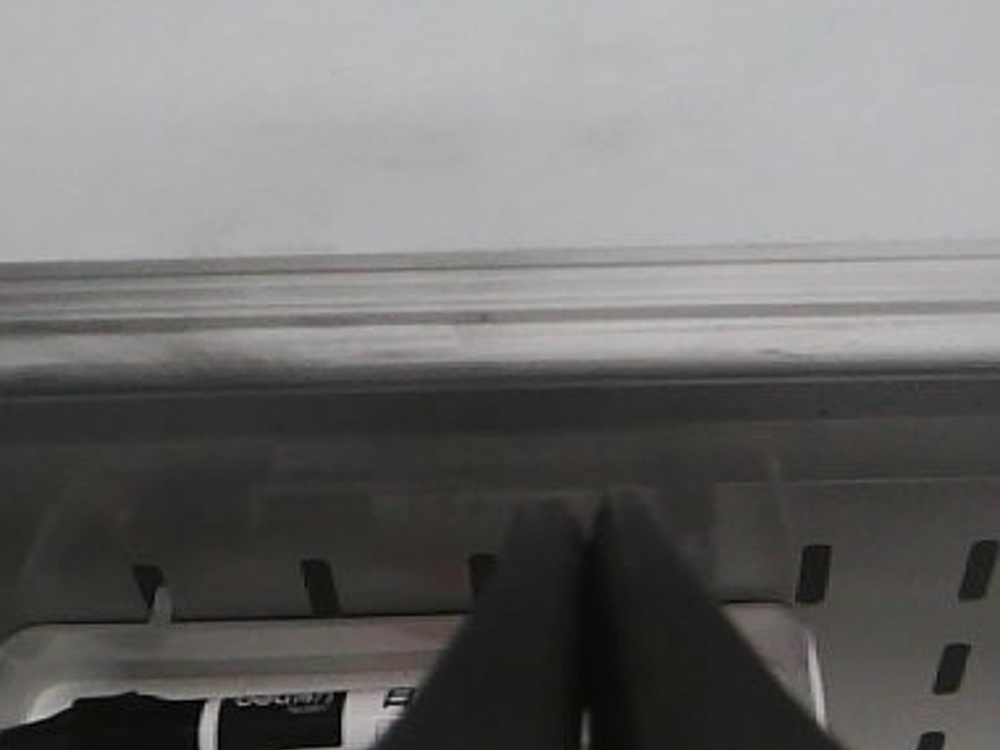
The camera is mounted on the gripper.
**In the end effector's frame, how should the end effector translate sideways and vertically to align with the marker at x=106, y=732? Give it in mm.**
112 mm to the left, then 142 mm down

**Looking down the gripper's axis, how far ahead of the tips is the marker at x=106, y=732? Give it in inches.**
about 5.8 in

